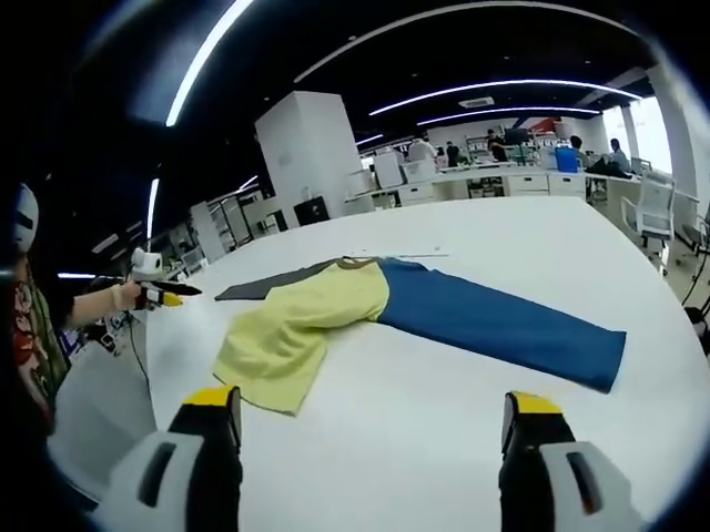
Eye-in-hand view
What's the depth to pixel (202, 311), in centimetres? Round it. I'd estimate 58 centimetres.
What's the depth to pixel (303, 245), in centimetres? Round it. I'd estimate 92 centimetres.
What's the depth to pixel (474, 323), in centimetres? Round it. I'd estimate 26 centimetres.
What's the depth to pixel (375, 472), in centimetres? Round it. I'd estimate 13 centimetres.
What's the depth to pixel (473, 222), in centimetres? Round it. I'd estimate 60 centimetres.
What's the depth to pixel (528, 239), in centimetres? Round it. I'd estimate 41 centimetres.
